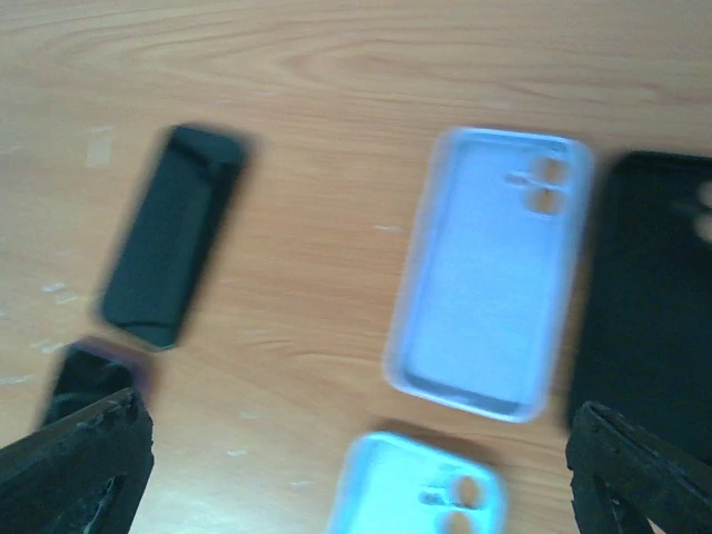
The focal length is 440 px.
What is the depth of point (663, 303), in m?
0.210
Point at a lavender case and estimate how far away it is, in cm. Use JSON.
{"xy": [488, 273], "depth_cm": 23.5}
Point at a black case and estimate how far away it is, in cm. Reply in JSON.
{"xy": [652, 299], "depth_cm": 21.1}
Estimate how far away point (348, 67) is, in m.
0.287
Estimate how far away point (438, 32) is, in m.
0.276
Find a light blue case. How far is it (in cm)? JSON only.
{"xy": [416, 490], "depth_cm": 22.4}
